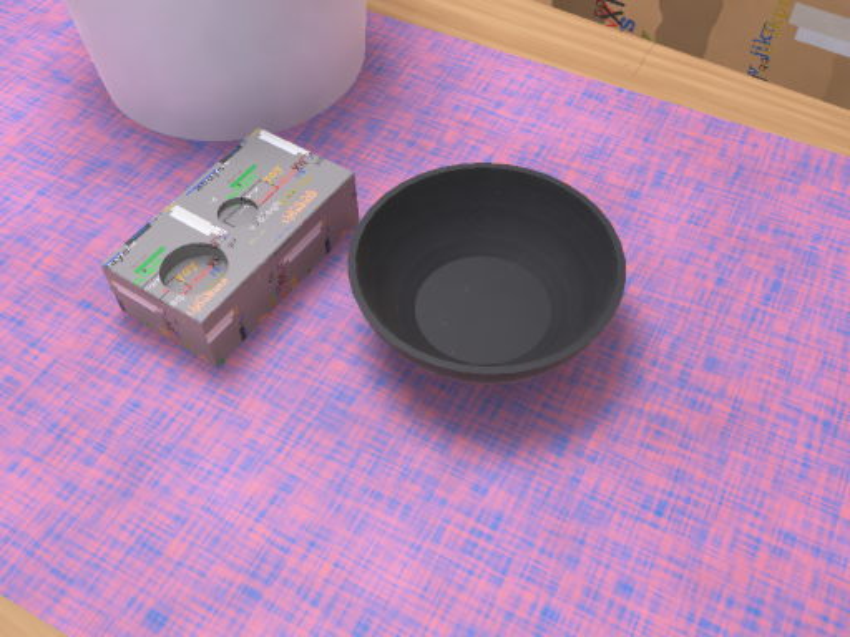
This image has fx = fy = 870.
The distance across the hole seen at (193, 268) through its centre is 26 millimetres.
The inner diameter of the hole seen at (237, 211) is 17 millimetres.
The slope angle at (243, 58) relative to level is 86°.
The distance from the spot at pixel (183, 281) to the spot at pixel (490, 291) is 123 millimetres.
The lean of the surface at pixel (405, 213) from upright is 24°.
